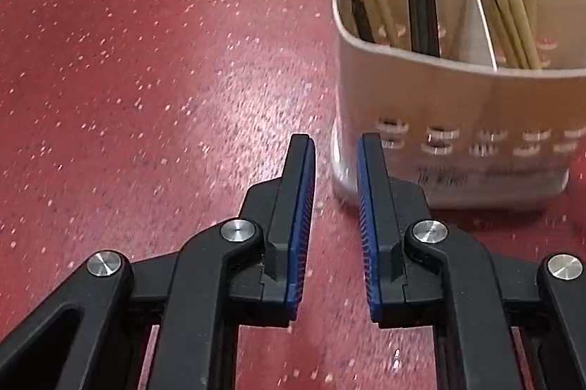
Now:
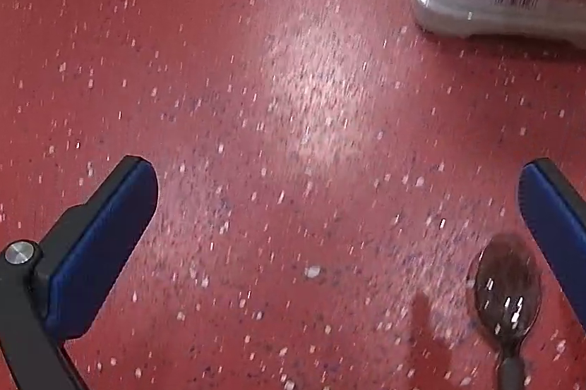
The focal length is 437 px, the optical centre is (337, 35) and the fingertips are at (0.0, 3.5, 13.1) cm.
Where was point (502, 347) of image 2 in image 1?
out of view
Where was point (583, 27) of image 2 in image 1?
[520, 195]
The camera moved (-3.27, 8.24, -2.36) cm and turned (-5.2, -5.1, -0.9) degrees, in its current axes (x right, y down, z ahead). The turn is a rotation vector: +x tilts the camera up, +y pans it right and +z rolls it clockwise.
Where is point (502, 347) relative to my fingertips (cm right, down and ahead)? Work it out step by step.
Match in image 1: out of view, so can't triangulate
Depth by eye ≈ 14.4 cm
Right of the camera ≈ 7.2 cm
Down from the camera ≈ 13.6 cm
Offset = (right, down, depth) − fingertips = (7.2, 13.6, 14.4) − (0.0, 3.5, 13.1) = (7.2, 10.1, 1.3) cm
Would closing now pinch that exact spot? no
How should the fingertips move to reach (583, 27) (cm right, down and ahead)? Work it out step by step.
Match in image 1: (520, 195)
Lens distortion: too large to triangulate
Depth by eye ≈ 25.5 cm
Right of the camera ≈ 16.2 cm
Down from the camera ≈ -0.5 cm
Offset = (right, down, depth) − fingertips = (16.2, -0.5, 25.5) − (0.0, 3.5, 13.1) = (16.2, -4.0, 12.4) cm
Would closing now pinch that exact spot? no
